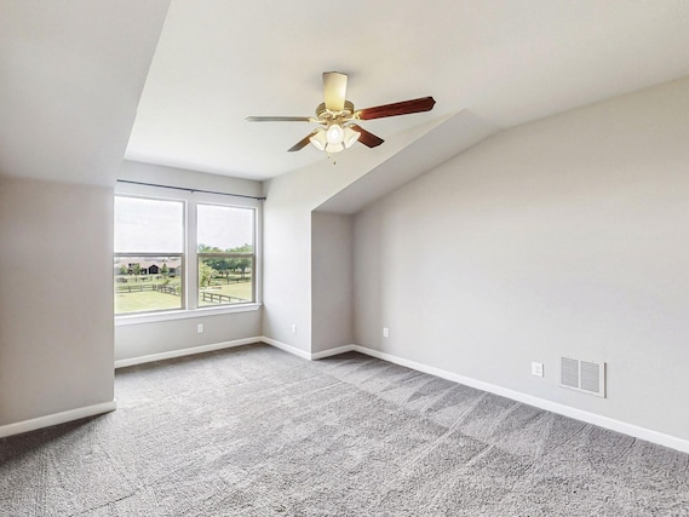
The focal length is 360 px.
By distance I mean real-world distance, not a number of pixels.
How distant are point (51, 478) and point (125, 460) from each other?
0.39 metres

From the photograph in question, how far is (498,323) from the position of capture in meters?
3.56

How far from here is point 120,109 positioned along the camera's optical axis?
2050 millimetres

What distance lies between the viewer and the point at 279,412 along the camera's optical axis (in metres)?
3.14

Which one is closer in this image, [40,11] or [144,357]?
[40,11]

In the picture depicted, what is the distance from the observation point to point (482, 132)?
346 cm

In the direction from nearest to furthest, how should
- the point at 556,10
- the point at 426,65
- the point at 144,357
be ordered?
the point at 556,10 < the point at 426,65 < the point at 144,357

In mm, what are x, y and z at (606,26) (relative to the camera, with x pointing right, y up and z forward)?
(1396, 1244, 1964)

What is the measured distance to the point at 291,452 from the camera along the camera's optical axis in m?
2.52

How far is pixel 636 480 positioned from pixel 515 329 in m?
1.38

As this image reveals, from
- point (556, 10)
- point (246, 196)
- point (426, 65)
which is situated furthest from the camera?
point (246, 196)

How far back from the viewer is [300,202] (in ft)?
15.8

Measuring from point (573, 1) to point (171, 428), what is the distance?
3.76 metres

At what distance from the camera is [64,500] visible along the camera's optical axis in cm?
198

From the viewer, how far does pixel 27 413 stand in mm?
2717

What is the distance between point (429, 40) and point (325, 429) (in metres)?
2.78

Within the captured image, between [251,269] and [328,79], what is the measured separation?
3.72 metres

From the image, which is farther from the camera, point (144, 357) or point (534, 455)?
point (144, 357)

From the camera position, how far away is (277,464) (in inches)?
93.4

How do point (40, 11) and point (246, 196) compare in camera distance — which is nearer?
point (40, 11)

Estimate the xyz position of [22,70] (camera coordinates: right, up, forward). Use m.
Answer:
(-1.51, 0.88, 1.65)

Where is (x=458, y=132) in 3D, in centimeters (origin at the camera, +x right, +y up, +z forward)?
(106, 117, 339)

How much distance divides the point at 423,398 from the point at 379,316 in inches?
57.0
